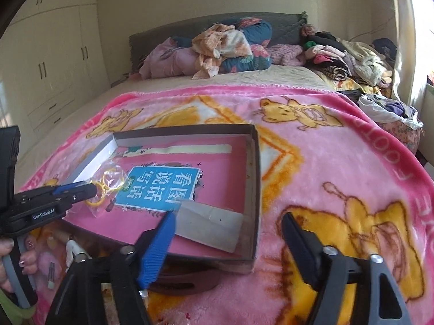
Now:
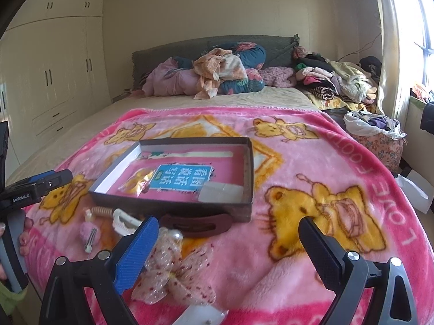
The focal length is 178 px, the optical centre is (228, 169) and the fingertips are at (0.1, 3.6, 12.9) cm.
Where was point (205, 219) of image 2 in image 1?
[178, 278]
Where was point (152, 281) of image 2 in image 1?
out of view
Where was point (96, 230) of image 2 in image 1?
[54, 264]
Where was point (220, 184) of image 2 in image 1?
[207, 208]
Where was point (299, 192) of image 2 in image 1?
[328, 215]
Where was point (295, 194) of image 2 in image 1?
[323, 220]
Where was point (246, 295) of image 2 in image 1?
out of view
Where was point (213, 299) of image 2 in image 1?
out of view
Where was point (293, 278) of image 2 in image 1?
out of view
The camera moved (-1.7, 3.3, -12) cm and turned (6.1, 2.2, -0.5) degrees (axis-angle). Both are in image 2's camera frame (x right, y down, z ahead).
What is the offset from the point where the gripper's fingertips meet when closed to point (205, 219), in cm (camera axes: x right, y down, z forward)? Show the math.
In image 1: (178, 278)
Lens distortion: too large to triangulate
Estimated depth ≈ 22.6 cm
Right of the camera ≈ -3.0 cm
Down from the camera ≈ 6.6 cm
Offset = (right, down, depth) - fingertips = (-3.0, 6.6, 22.6) - (0.1, 3.6, 12.9) = (-3.1, 3.0, 9.7) cm
Between the fingers? no
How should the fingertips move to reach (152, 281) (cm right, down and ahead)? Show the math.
In image 1: out of view, so can't triangulate
Estimated depth ≈ 14.4 cm
Right of the camera ≈ -7.9 cm
Down from the camera ≈ 11.6 cm
Offset = (right, down, depth) - fingertips = (-7.9, 11.6, 14.4) - (0.1, 3.6, 12.9) = (-8.0, 8.0, 1.5) cm
Between the fingers? no
